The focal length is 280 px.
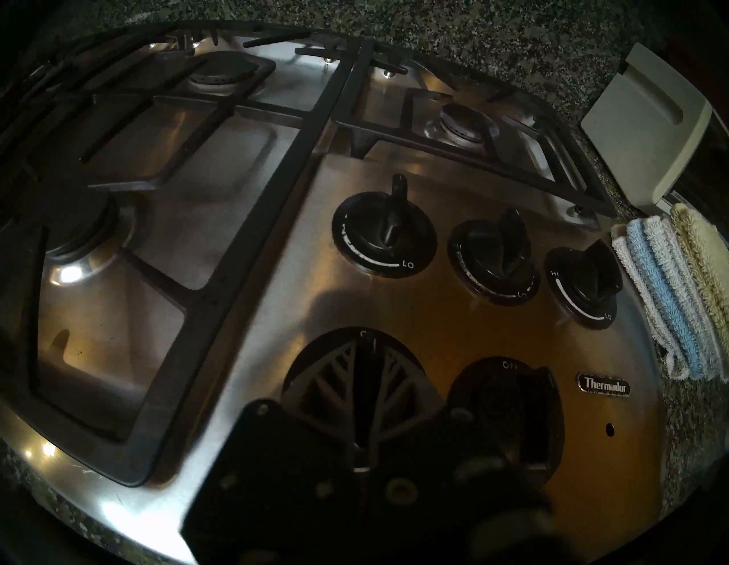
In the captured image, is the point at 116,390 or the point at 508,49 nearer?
the point at 116,390

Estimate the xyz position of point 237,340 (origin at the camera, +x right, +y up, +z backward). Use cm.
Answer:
(-5.7, -2.8, -12.6)

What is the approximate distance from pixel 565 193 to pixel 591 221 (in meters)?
0.050

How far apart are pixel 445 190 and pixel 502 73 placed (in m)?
0.343

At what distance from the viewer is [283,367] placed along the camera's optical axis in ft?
0.405

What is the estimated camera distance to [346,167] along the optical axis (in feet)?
0.661

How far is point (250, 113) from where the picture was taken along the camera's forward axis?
19.7cm

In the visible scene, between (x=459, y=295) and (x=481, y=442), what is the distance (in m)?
0.105

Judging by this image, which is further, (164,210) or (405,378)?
(164,210)

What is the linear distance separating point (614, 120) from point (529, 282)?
0.378 metres

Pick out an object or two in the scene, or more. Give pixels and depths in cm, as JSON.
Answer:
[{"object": "stove", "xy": [257, 315], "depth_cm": 13.4}]

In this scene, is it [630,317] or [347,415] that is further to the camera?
[630,317]

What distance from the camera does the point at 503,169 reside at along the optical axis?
20.6 centimetres

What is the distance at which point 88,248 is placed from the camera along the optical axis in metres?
0.142

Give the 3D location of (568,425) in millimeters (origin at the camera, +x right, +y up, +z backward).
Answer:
(113, -79, -130)

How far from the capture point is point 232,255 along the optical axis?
126 mm

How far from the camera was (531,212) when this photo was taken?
0.215 meters

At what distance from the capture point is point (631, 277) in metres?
0.202
